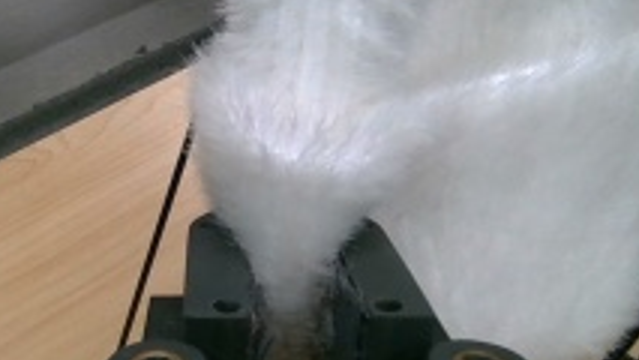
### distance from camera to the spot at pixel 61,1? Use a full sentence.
From where the picture was taken, the spot at pixel 61,1 is about 171 centimeters away.

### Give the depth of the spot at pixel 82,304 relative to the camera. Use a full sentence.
The spot at pixel 82,304 is at a depth of 33 centimeters.

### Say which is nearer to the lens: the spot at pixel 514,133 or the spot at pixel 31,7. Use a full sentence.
In this photo, of the spot at pixel 514,133 and the spot at pixel 31,7, the one closer to the camera is the spot at pixel 514,133.

